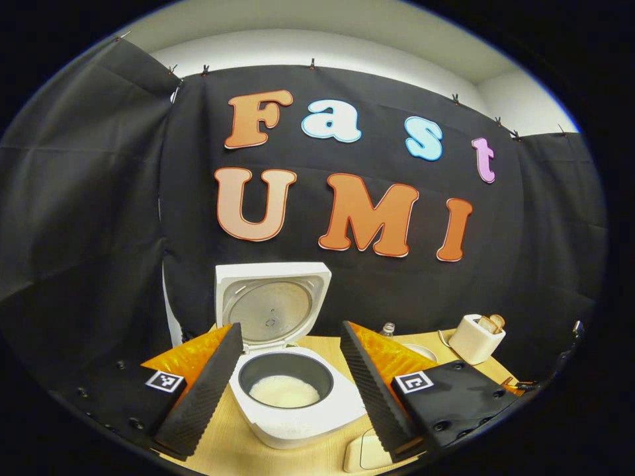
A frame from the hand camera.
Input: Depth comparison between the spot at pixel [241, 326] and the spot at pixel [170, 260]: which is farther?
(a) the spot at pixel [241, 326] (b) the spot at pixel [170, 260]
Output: b
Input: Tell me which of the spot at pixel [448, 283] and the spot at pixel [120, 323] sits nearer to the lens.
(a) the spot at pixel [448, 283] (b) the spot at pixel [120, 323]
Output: b
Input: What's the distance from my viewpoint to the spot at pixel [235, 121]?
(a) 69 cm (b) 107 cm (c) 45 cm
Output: a
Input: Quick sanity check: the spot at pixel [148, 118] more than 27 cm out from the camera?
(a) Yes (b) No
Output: a
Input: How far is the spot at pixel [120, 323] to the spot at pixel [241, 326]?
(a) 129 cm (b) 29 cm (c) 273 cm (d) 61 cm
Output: d
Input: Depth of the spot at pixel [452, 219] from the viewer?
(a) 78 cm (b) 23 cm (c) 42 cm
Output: a
